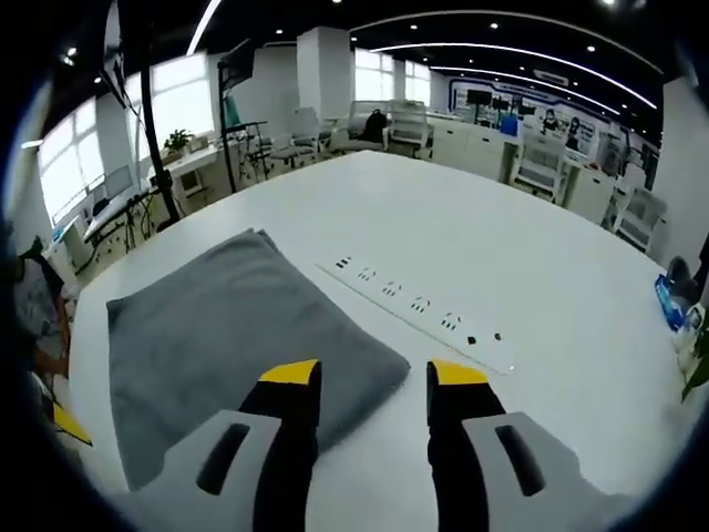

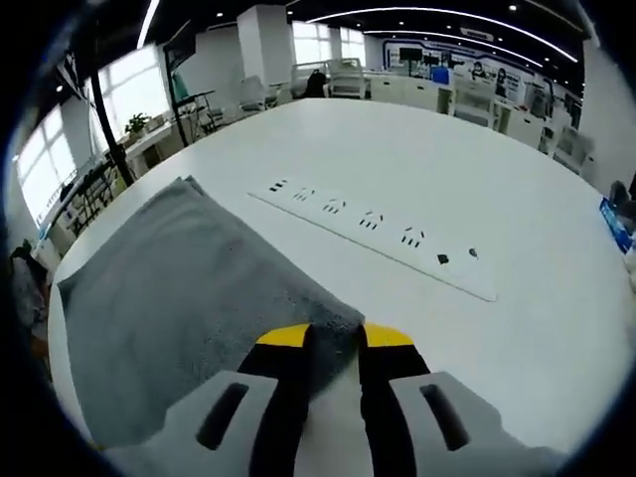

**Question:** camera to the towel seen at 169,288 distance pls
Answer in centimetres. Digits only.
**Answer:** 14.6

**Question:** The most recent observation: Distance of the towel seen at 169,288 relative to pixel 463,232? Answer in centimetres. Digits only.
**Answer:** 28.6

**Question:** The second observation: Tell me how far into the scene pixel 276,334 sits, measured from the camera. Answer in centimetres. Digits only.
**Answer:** 9.3

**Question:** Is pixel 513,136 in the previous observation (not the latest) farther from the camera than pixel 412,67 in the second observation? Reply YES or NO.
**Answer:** NO

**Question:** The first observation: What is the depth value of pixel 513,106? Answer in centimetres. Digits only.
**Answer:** 372.1

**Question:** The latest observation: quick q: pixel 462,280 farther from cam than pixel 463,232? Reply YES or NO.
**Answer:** NO

